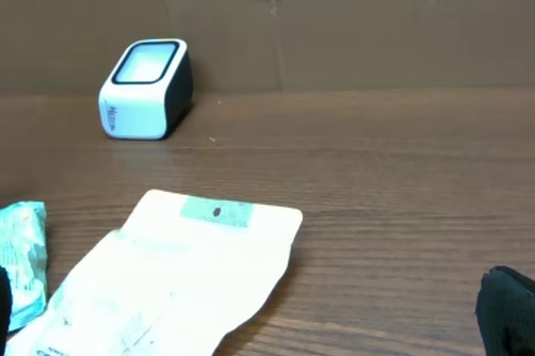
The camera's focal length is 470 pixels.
Is the white pouch at pixel (176,278) to the gripper's left or to its right?
(A) right
(B) left
(B)
In the direction the gripper is pointing, how far off is the white pouch at pixel (176,278)?
(A) 28.2 cm
(B) 44.6 cm
(C) 17.8 cm
(C)
